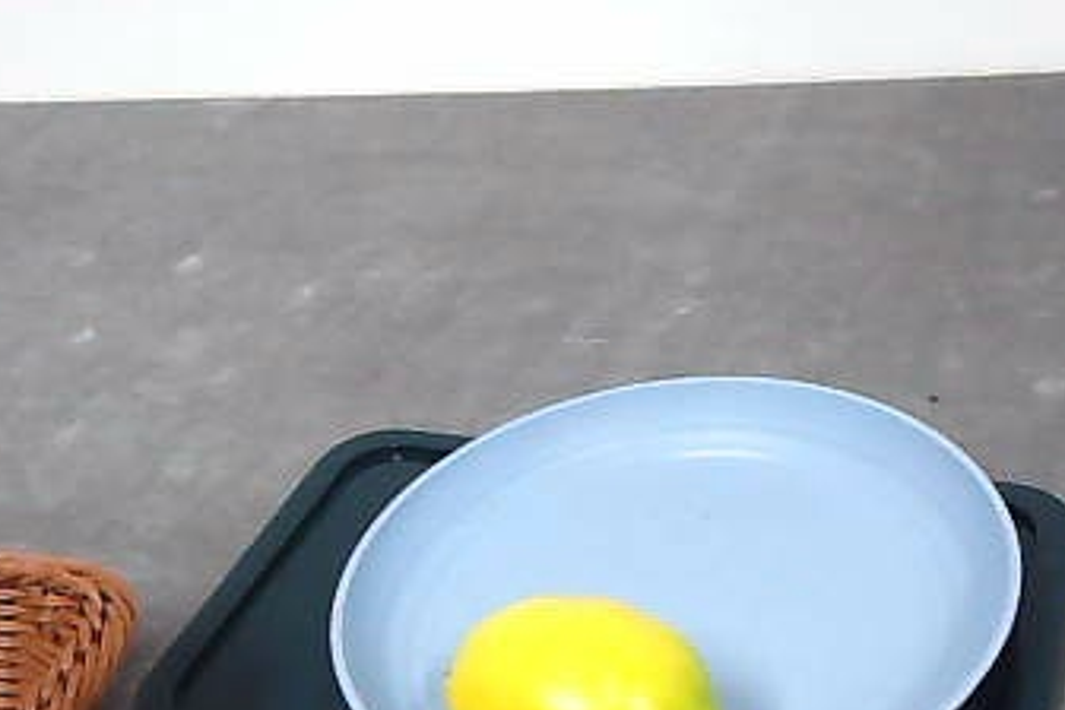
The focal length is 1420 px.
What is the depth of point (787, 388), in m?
0.477
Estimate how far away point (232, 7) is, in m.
0.825
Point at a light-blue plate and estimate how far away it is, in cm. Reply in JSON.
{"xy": [822, 543], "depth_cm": 44.3}
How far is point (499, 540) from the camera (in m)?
0.462
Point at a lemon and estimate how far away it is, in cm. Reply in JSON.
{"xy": [562, 679], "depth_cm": 34.9}
